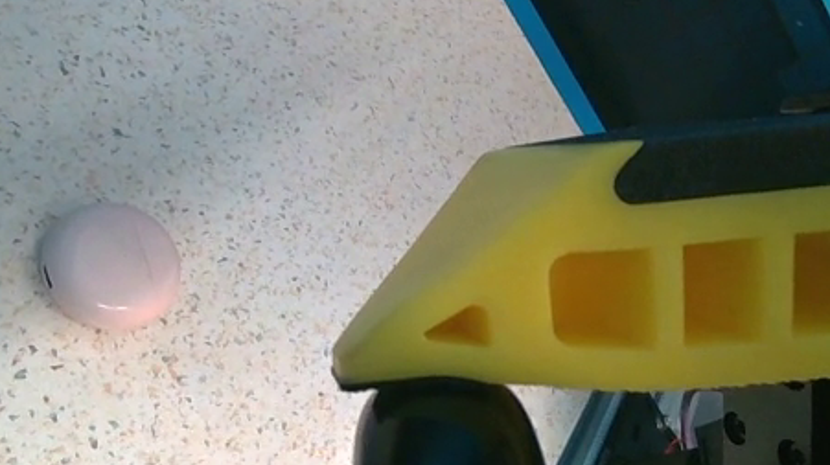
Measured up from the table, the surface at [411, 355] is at 0.22 m.
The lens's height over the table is 0.27 m.
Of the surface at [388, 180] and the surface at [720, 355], the surface at [388, 180] is lower.
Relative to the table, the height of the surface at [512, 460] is 0.23 m.
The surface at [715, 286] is 0.24 m above the table.
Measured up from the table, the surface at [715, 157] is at 0.25 m.
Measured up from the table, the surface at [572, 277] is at 0.23 m.
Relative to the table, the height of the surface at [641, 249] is 0.24 m.
